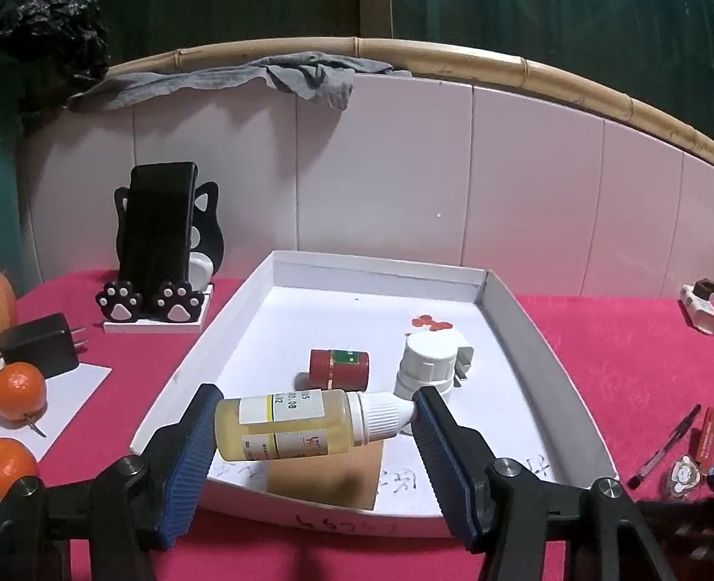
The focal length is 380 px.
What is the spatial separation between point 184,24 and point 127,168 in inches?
13.05

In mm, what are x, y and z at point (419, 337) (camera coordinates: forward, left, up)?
(220, -37, -28)

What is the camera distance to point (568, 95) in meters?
0.406

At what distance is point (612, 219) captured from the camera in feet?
1.419

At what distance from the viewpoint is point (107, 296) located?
0.288m

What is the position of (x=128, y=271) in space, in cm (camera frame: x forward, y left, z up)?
(31.4, 21.7, 2.0)

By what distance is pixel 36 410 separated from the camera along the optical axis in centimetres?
17.7

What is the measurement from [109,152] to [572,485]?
54.8cm

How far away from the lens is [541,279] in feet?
1.501

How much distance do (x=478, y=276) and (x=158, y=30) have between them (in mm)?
654

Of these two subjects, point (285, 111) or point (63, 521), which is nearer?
point (63, 521)

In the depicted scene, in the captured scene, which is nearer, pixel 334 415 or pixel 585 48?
pixel 334 415

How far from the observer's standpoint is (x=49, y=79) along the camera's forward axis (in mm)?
293

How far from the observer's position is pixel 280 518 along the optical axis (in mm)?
148

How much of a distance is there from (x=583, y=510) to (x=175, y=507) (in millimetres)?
91

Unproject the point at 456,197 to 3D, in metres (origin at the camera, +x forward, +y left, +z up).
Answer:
(0.416, -0.116, 0.107)

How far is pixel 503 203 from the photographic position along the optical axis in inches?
16.56

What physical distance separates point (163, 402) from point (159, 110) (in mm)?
343

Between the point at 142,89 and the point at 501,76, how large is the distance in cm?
43.0

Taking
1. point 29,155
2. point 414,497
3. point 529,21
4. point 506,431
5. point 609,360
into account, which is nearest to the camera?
point 414,497

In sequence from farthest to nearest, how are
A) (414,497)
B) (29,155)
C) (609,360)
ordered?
(29,155), (609,360), (414,497)

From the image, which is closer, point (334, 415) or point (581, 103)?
point (334, 415)

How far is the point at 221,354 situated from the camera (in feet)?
0.893
